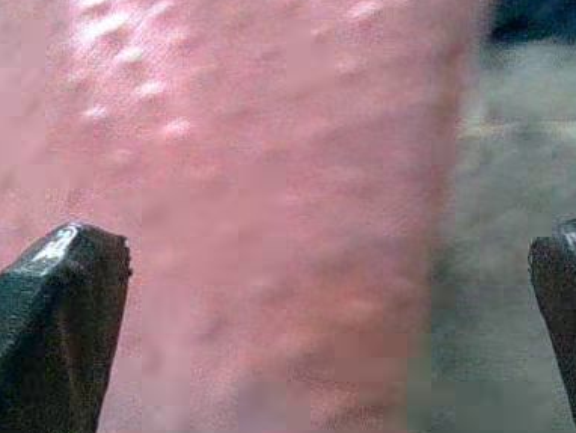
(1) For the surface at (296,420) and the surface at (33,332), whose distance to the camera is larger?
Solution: surface at (296,420)
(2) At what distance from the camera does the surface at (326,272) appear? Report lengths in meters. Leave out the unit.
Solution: 0.14
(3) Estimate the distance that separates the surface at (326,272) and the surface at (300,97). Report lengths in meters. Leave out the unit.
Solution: 0.05
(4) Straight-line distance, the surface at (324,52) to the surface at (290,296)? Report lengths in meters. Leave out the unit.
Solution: 0.08
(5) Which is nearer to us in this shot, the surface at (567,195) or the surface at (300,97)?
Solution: surface at (300,97)
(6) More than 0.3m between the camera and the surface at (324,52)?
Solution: No
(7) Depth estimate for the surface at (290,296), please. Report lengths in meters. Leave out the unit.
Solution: 0.14
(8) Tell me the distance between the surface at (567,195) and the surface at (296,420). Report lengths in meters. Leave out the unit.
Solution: 0.46
